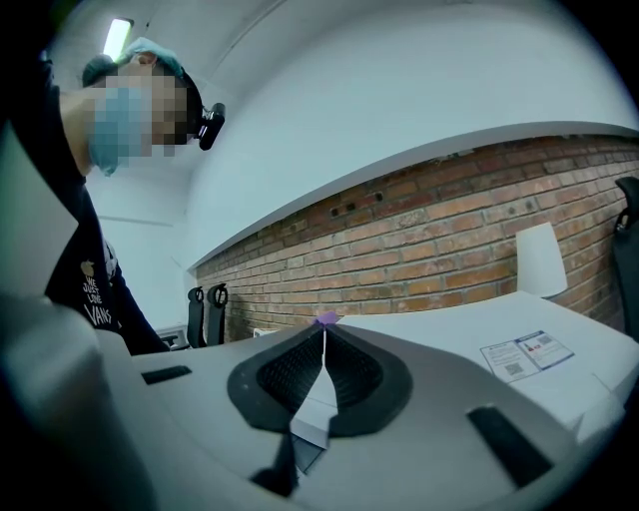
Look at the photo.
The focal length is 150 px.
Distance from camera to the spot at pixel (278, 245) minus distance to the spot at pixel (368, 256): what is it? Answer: approx. 27.5cm
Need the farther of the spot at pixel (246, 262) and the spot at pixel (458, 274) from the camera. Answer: the spot at pixel (246, 262)
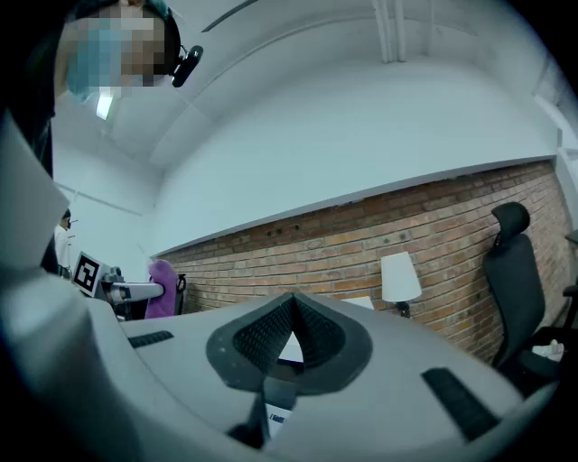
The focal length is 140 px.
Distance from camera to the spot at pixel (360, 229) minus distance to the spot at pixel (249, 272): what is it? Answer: approx. -21.8cm
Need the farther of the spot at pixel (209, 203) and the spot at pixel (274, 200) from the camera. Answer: the spot at pixel (209, 203)
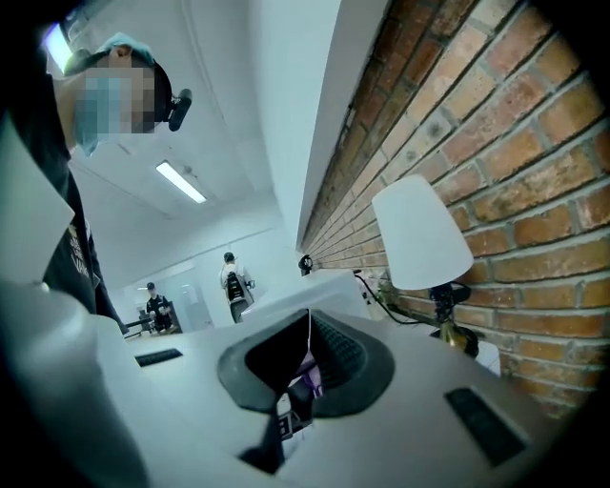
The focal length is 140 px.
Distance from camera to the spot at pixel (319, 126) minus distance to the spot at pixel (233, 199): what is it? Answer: approx. -284.1cm
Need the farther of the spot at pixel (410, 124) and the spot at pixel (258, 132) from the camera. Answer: the spot at pixel (258, 132)
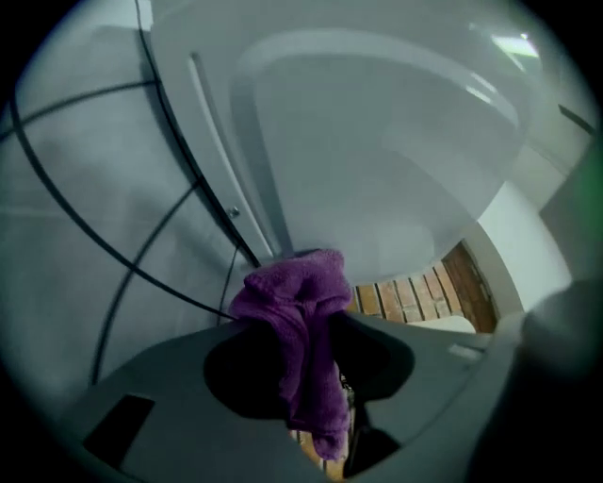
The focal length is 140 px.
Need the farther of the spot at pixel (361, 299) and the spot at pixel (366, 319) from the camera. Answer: the spot at pixel (361, 299)
